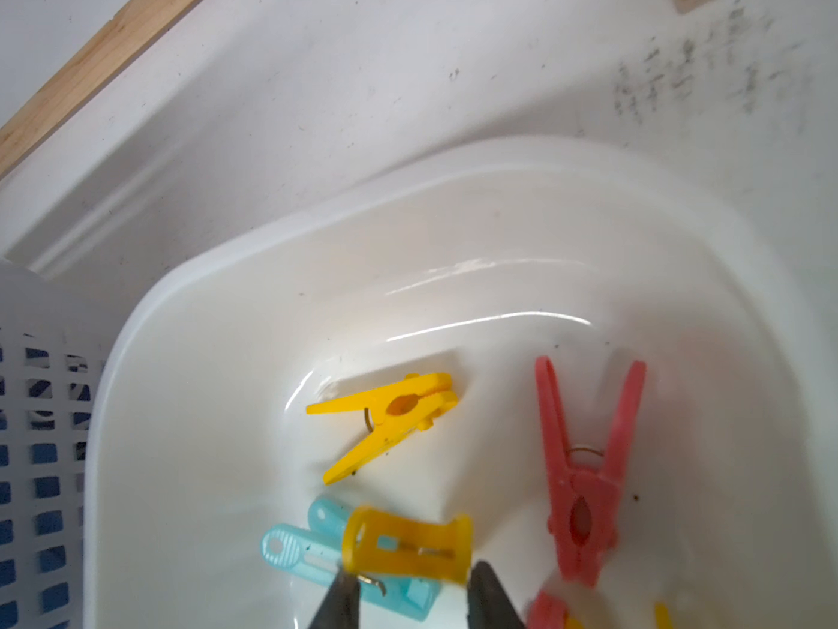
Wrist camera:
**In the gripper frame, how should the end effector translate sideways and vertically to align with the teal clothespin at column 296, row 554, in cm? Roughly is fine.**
left: 4, down: 2

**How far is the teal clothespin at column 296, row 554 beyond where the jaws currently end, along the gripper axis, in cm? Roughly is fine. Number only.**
2

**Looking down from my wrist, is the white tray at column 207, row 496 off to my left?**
yes

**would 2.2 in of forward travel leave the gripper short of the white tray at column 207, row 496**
no

